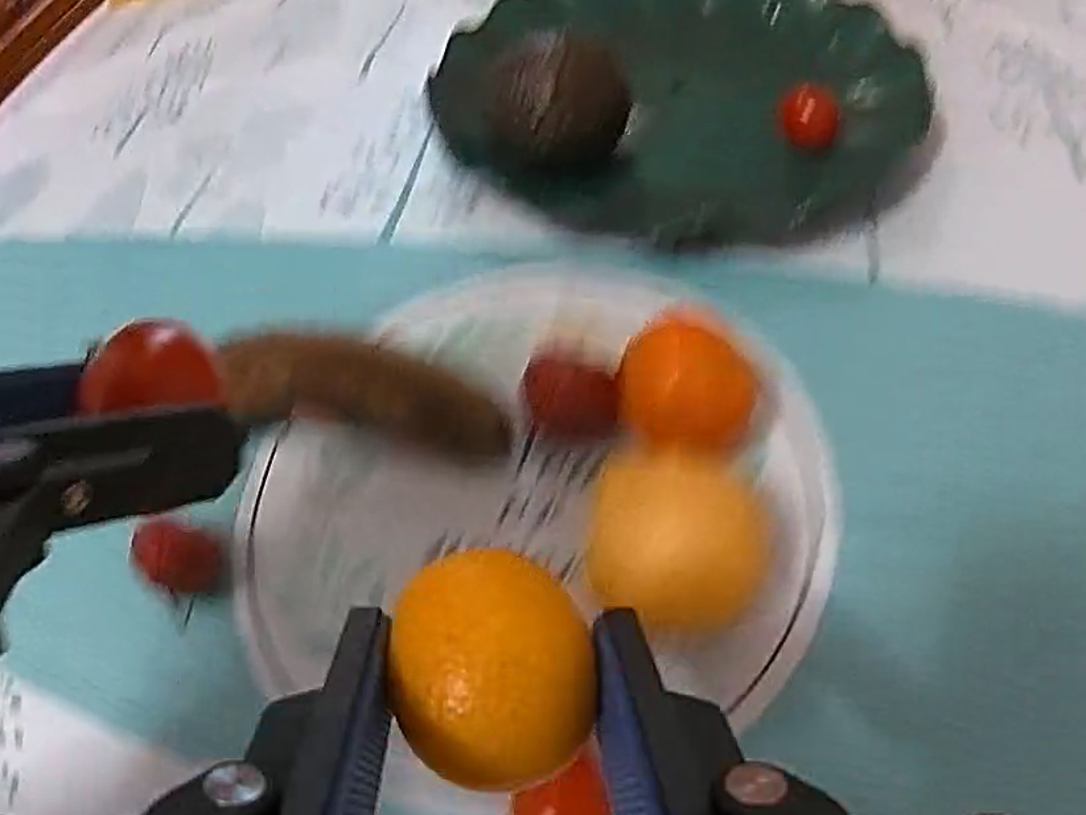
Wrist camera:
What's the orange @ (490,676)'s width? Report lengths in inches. about 1.1 in
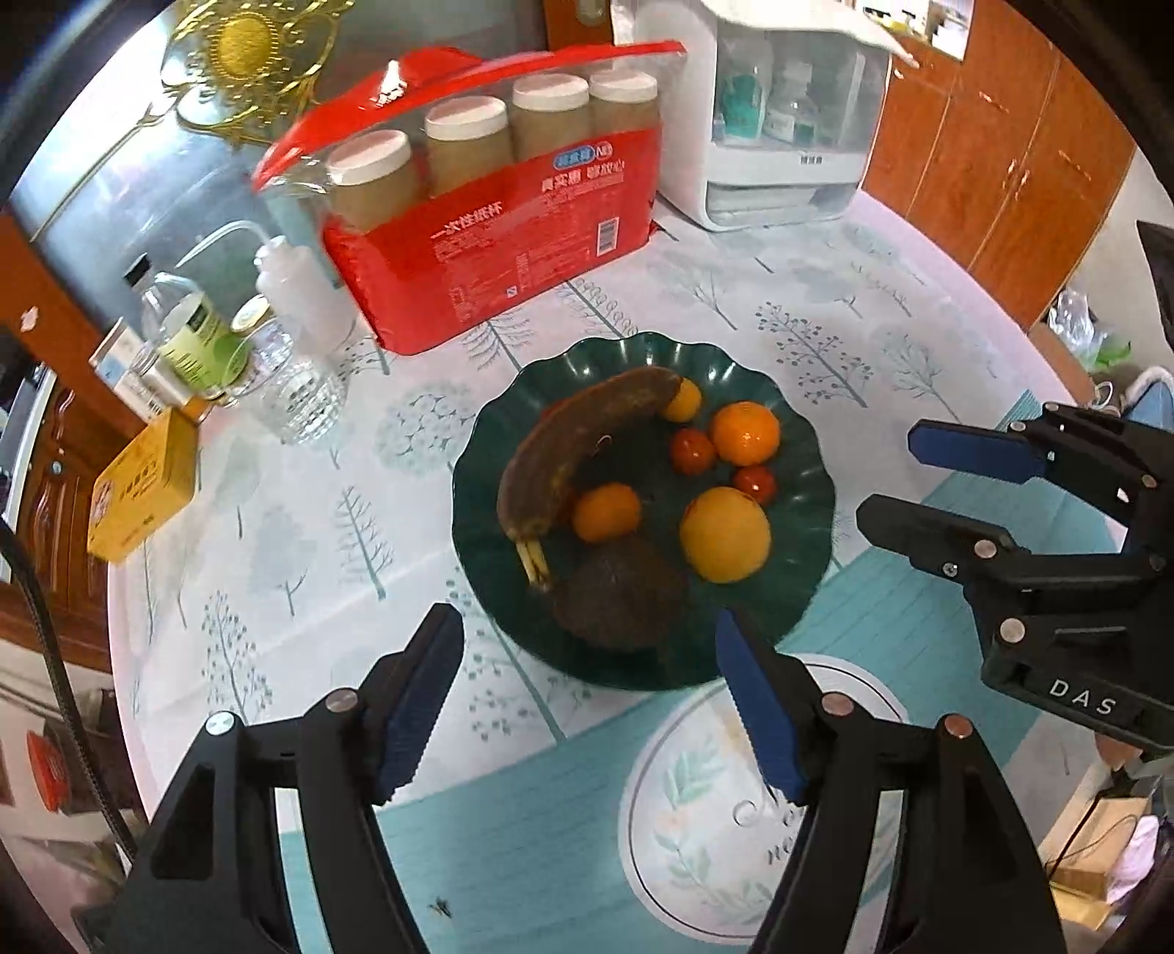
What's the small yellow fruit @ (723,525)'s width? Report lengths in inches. about 2.0 in
